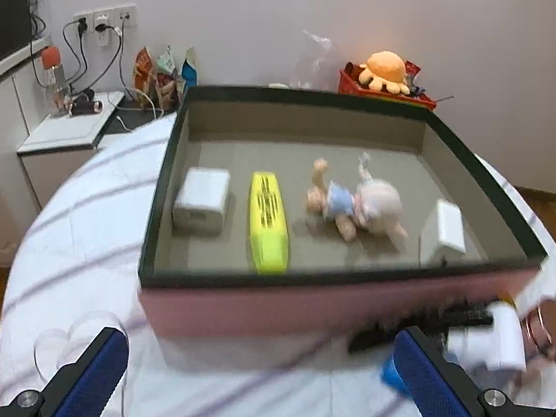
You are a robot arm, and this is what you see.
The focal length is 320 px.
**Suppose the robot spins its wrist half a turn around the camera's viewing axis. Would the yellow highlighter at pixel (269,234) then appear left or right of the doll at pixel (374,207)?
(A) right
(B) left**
(A)

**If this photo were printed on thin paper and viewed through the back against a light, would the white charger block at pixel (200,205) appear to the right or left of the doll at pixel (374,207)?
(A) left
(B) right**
(B)

